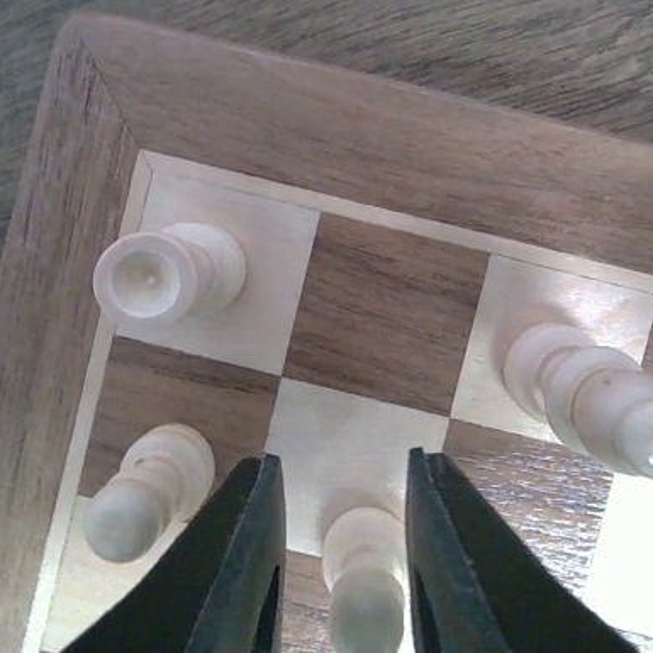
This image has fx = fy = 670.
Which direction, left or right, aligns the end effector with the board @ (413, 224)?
right
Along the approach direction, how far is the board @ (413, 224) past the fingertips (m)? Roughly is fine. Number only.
0.04
